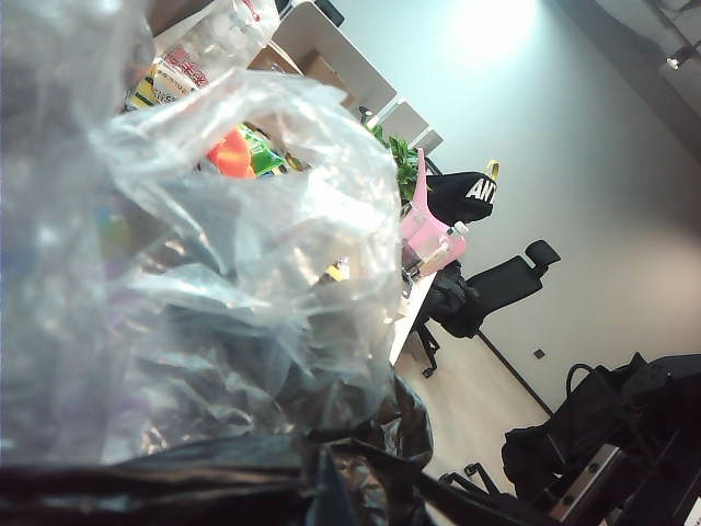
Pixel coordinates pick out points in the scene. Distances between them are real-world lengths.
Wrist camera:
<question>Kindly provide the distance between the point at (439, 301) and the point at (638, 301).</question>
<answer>Roughly 224 centimetres.</answer>
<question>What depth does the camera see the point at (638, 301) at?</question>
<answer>Roughly 420 centimetres.</answer>
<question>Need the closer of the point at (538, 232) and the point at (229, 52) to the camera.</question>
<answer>The point at (229, 52).</answer>
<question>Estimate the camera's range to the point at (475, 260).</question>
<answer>Roughly 440 centimetres.</answer>
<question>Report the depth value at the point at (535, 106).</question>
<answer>Roughly 411 centimetres.</answer>
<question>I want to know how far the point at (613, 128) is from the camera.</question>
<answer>Roughly 402 centimetres.</answer>
